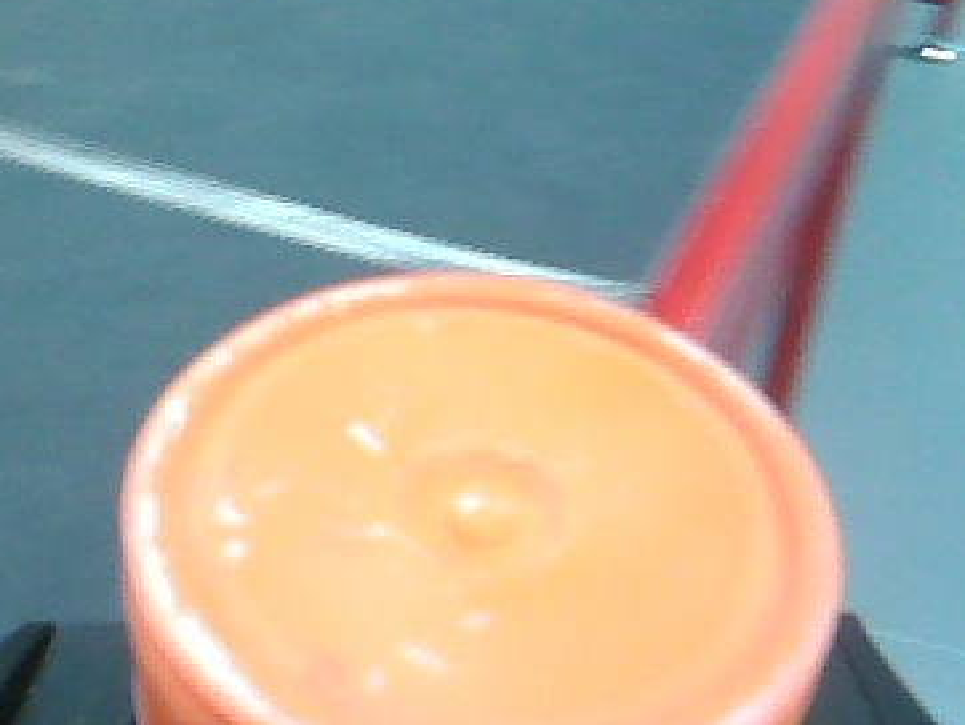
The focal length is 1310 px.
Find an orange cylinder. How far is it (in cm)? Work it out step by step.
Location: (483, 547)
Endpoints: (131, 649), (827, 649)
Apparent size = 827 - 131 = 696 px
Actual size ≈ 4.5 cm
Depth = focal length * actual size / apparent size = 1310 * 4.5 / 696 = 8.5 cm
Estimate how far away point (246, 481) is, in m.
0.095
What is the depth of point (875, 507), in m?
1.721
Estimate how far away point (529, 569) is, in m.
0.091
